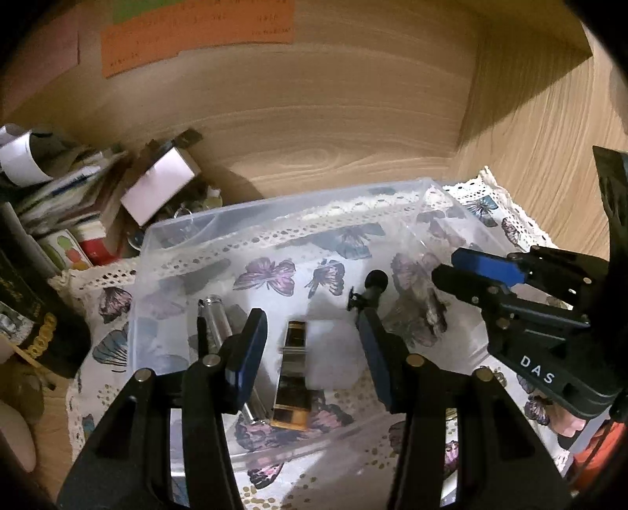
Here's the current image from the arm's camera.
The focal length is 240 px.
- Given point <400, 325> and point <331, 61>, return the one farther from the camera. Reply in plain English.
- In terms of distance to the camera, between point <400, 325> and point <331, 61> the larger belongs to point <331, 61>.
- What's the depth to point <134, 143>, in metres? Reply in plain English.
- The z-distance from the camera to point <134, 143> is 0.190 meters.
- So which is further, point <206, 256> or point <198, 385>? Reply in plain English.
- As for point <206, 256> and point <198, 385>, the farther away is point <206, 256>.
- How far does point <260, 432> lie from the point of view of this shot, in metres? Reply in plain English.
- In camera coordinates, point <260, 432> has a depth of 0.121 meters.
